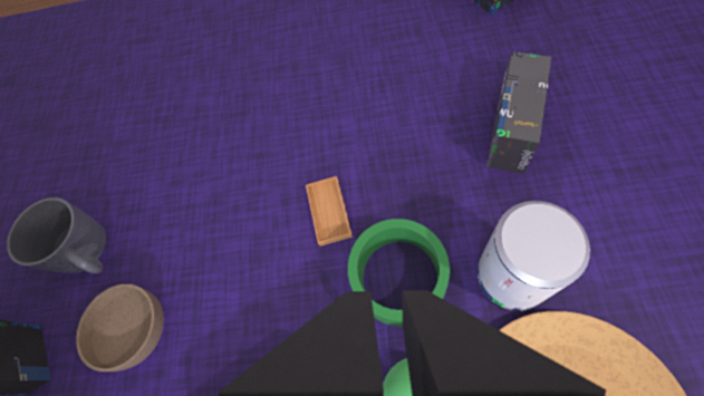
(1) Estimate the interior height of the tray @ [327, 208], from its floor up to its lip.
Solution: 0.8 centimeters
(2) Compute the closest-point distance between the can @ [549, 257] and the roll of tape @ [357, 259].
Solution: 3.0 centimeters
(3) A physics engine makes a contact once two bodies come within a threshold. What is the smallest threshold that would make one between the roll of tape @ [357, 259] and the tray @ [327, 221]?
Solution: 2.0 centimeters
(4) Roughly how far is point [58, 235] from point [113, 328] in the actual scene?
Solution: 14.5 centimeters
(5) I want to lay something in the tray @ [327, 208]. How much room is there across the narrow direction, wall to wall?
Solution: 3.3 centimeters
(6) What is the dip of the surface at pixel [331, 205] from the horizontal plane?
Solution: 0 deg
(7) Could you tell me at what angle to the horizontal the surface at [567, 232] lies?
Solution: 0 deg
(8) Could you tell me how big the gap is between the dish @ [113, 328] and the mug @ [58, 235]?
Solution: 2.1 centimeters
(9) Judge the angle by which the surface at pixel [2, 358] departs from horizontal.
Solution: 90 deg
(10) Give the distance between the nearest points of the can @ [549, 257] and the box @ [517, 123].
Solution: 8.0 centimeters
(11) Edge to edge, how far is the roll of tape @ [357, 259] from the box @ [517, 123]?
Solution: 11.1 centimeters
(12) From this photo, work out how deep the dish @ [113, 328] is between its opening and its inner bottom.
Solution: 1.8 centimeters
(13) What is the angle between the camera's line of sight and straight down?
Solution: 24 deg
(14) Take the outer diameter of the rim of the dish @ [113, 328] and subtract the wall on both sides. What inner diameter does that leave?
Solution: 7.8 centimeters
